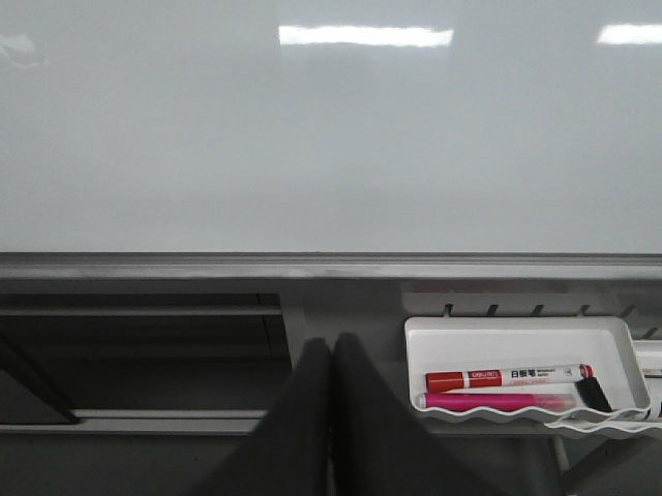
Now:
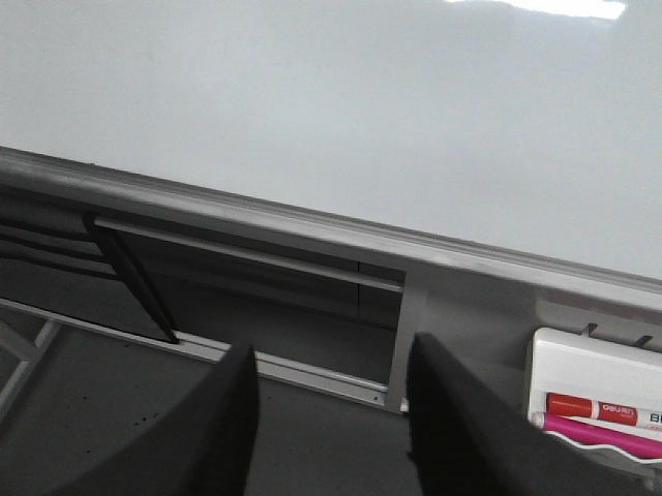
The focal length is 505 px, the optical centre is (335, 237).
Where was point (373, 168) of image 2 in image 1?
[217, 204]
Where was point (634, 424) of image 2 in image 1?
[500, 383]
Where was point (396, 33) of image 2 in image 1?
[208, 84]
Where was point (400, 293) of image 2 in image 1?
[281, 316]
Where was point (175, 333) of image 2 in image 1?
[73, 412]
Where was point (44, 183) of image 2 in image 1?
out of view
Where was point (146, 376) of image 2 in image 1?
[57, 471]
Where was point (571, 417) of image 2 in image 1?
[448, 391]
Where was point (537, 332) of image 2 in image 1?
[406, 323]
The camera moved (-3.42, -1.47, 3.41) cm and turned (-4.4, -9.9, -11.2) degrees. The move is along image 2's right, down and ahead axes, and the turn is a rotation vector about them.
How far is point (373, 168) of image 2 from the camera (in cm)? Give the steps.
In image 1: (217, 204)
Lens distortion: small
Corrected for the turn = (217, 204) rotated by (4.4, 9.9, 11.2) degrees = (317, 153)
Parallax in x = 317 - 373 = -56 px
Pixels from centre = 317 - 335 = -18 px
Depth = (focal length * move right - pixels from centre * move ahead) / parallax = (505 * (-3.42) - (-18) * 3.41) / (-56) = (-1727.1 - (-61.38)) / (-56) = -1665.72 / (-56) = 29.7 cm
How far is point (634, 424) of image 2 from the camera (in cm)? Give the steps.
In image 1: (500, 383)
Lens distortion: small
Corrected for the turn = (500, 383) rotated by (4.4, 9.9, 11.2) degrees = (567, 390)
Parallax in x = 567 - 634 = -67 px
Pixels from centre = 567 - 335 = 232 px
Depth = (focal length * move right - pixels from centre * move ahead) / parallax = (505 * (-3.42) - 232 * 3.41) / (-67) = (-1727.1 - 791.12) / (-67) = -2518.22 / (-67) = 37.6 cm
